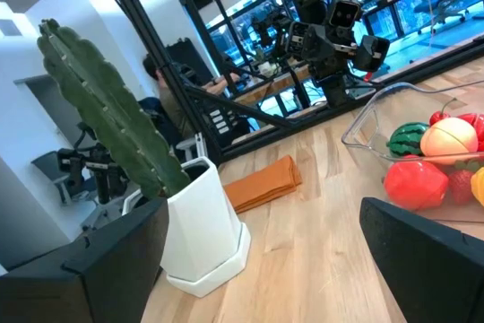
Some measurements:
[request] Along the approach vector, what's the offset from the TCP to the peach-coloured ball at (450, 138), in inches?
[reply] It's 7.7in.
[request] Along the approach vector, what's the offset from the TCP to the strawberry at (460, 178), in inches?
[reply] It's 6.3in.
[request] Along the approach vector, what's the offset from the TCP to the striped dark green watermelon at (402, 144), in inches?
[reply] It's 10.3in.
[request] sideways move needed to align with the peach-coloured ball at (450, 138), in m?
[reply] 0.203m right or so.
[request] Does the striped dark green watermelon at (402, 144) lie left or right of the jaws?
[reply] The answer is right.
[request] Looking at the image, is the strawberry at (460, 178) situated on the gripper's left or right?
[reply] Right, judging by the image.
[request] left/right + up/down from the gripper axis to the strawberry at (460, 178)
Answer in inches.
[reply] Move the gripper 7.7in right and 2.3in down.
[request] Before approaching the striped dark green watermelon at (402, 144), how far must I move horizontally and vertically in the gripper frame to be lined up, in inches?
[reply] Shift 7.5in right and 2.2in down.
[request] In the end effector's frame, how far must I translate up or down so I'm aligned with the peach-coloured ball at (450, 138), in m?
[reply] Move the gripper 0.029m down.
